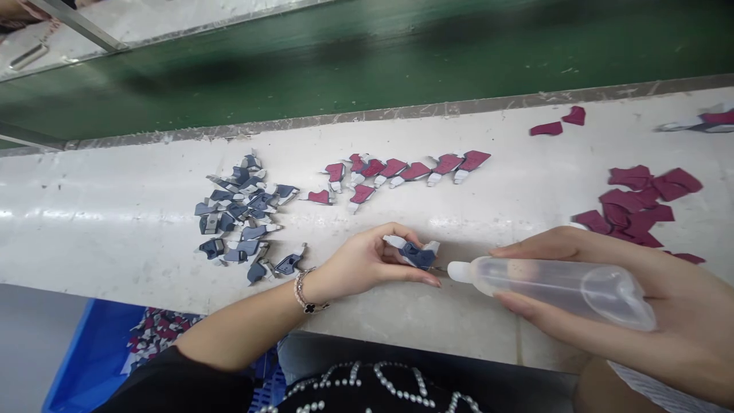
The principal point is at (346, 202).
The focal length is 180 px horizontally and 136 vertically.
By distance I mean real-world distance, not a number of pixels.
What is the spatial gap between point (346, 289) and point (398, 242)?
3.24 inches

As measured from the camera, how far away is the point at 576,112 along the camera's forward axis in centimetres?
22.9

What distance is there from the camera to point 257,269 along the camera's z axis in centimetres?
25.4

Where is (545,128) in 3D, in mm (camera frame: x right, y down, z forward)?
(259, -128, 234)

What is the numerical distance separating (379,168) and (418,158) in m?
0.06

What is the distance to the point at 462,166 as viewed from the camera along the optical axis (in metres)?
0.23

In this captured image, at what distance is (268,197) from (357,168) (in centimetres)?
14.3

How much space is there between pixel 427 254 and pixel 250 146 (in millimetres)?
365

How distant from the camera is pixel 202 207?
30.3 cm

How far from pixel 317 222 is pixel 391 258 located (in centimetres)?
12.4

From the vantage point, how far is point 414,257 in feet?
0.62

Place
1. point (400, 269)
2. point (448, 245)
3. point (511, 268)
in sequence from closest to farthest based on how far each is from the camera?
point (511, 268) → point (400, 269) → point (448, 245)

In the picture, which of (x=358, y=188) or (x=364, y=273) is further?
(x=358, y=188)

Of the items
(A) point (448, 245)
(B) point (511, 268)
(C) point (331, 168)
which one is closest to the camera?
(B) point (511, 268)

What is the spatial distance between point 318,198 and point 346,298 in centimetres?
18.3

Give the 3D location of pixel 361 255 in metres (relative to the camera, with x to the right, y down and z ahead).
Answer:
(0.015, 0.074, 0.186)

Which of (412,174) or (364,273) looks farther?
(412,174)

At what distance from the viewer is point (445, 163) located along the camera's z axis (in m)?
0.23

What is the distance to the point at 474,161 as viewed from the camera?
0.23 meters

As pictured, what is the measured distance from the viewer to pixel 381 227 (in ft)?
0.65

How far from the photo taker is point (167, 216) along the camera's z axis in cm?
34.2

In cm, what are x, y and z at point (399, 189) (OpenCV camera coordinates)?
(7.5, -2.3, 25.7)

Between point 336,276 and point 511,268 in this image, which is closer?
point 511,268
